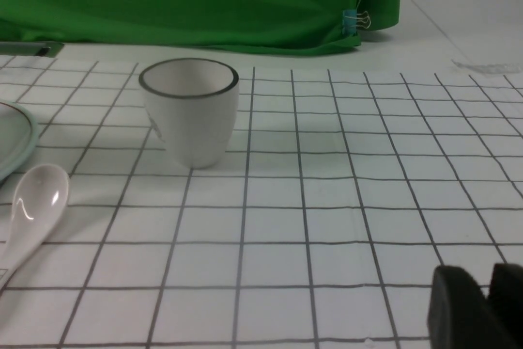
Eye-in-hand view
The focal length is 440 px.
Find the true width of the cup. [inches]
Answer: 2.6 inches
